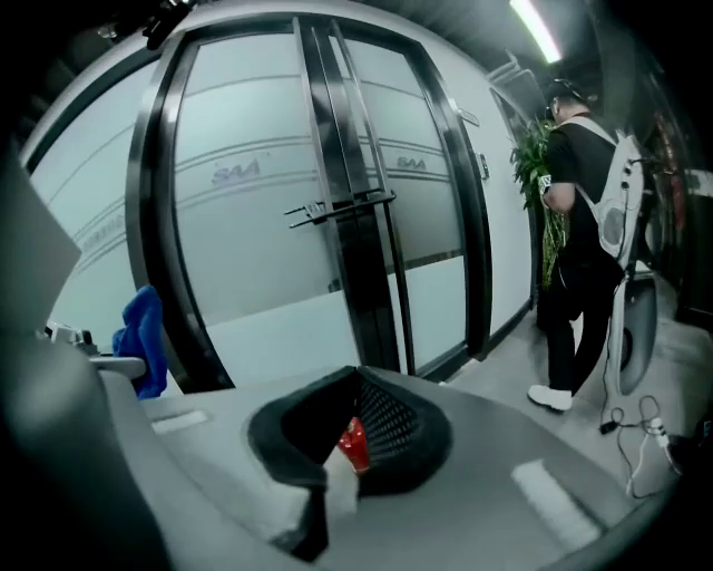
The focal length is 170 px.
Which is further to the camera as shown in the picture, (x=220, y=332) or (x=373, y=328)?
(x=373, y=328)

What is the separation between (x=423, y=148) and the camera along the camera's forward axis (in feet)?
2.54

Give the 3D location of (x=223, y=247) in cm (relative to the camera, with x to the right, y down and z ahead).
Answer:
(-49.7, -13.4, 51.3)

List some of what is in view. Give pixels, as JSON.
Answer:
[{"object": "plant", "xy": [533, 166]}]

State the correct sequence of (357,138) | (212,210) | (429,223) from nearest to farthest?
(212,210) → (357,138) → (429,223)

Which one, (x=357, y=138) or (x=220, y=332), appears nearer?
(x=220, y=332)

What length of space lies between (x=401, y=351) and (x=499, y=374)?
868 mm

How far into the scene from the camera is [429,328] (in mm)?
930

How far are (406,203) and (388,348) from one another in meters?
0.74

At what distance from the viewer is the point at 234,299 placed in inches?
21.62

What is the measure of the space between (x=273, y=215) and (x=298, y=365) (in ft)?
2.04

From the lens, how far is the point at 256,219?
54.7 centimetres

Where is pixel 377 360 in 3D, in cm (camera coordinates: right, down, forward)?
(9.4, 39.5, 81.2)

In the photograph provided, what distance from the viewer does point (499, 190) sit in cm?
100.6

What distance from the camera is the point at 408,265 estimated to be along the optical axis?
0.82 m

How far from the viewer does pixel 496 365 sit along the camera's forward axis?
40.22 inches

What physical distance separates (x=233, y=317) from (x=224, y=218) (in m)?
0.38

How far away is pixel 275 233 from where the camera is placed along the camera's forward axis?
1.905 ft
